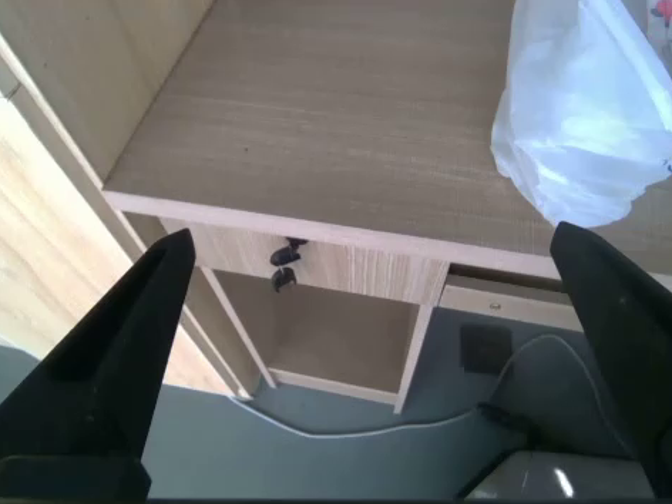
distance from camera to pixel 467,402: 102.3 centimeters
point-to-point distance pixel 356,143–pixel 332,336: 60.2 centimeters
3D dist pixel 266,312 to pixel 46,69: 59.1 centimeters
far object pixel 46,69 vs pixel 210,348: Pixel 210,348
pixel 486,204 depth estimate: 40.6 centimeters
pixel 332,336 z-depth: 97.9 centimeters
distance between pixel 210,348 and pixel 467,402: 59.3 centimeters
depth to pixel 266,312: 87.1 centimeters
